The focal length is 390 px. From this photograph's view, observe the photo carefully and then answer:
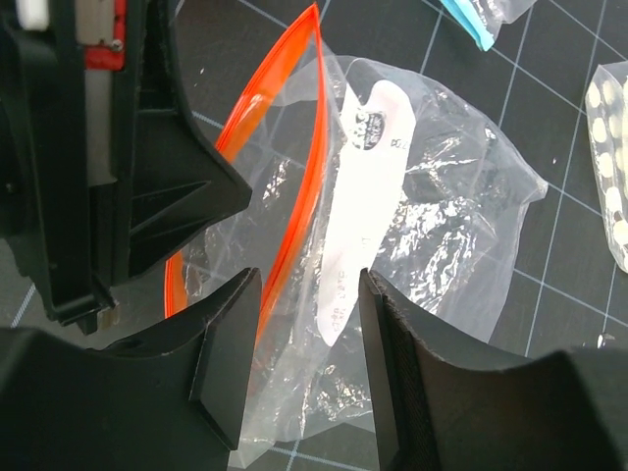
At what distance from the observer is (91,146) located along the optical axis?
86 mm

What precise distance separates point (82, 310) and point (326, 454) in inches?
10.31

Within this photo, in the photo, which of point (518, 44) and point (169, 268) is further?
point (518, 44)

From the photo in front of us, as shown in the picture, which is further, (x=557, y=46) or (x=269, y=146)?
(x=557, y=46)

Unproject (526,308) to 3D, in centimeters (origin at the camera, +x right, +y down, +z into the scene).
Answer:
(21.5, 7.5, 38.9)

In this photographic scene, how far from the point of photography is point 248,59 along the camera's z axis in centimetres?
31.1

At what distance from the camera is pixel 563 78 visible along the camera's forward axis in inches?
17.30

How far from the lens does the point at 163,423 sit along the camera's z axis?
0.202 ft

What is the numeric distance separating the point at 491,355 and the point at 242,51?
30.6 cm

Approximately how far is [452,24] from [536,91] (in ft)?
0.405

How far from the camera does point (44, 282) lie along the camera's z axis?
0.323 feet

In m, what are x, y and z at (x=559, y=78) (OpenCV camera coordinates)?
(0.281, -0.181, 0.438)

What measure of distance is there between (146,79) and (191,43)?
0.736ft

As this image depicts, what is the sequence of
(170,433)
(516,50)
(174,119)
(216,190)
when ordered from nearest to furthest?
(170,433) < (174,119) < (216,190) < (516,50)

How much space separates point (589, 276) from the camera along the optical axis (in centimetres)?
42.6

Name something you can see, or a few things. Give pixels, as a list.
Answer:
- zip-top bag (442, 226)

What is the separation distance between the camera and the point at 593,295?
42.5 cm

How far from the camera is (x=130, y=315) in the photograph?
26.5cm
